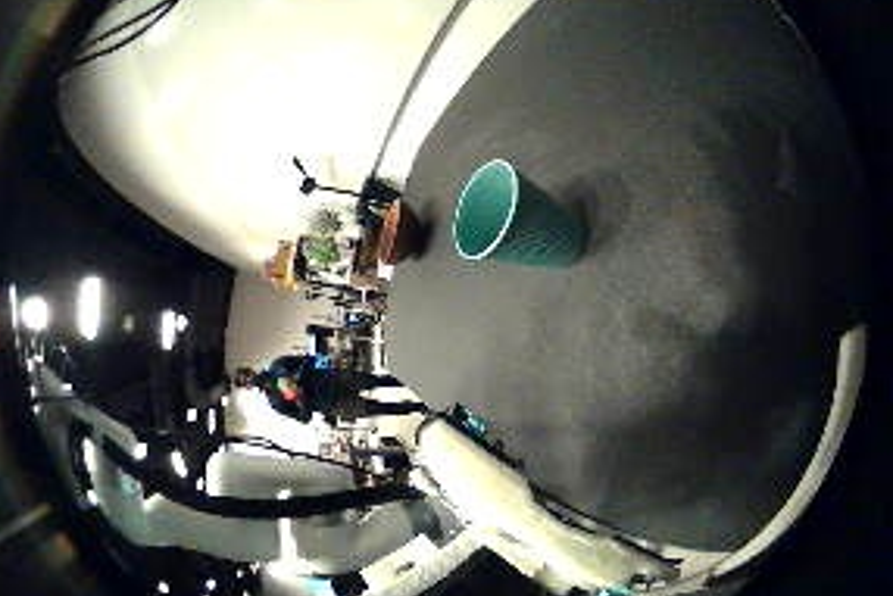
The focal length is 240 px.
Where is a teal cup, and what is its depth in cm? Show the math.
Location: (516, 238)
Endpoints: (516, 260), (525, 179)
Size in the image = √((525 - 516)² + (260 - 179)²) = 81 px
Actual size ≈ 6.0 cm
Depth = focal length × actual size / size in the image = 240 × 6.0 / 81 = 17.8 cm
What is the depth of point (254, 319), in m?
5.054
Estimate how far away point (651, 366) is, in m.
0.134
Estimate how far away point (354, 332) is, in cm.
510.8
